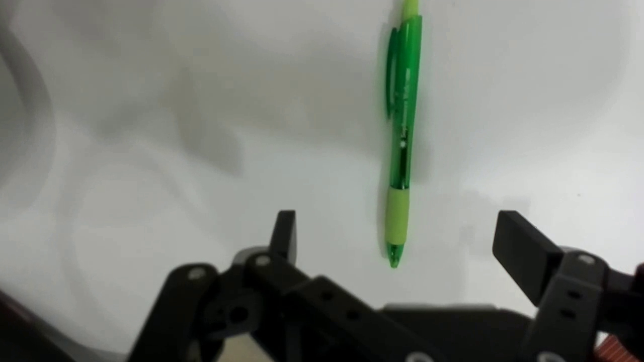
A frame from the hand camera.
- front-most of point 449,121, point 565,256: point 565,256
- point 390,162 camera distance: 18.8 centimetres
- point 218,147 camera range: 18.7 centimetres
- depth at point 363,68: 17.1 centimetres
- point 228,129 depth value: 18.4 centimetres
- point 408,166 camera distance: 18.4 centimetres
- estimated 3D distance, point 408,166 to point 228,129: 9.1 centimetres
